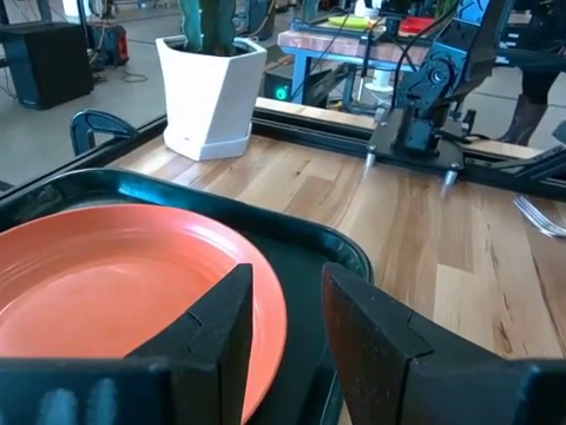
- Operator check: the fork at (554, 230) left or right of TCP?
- Right.
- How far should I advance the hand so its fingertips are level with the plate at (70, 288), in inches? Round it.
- Approx. 7 in.
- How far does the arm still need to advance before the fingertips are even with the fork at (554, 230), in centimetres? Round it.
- Approx. 29 cm.
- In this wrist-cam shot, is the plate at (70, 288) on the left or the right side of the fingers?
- Left.
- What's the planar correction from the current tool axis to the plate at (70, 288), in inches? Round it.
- Left by 6 in and down by 4 in.
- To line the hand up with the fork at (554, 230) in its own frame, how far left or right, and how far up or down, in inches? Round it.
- Right by 13 in and down by 4 in.
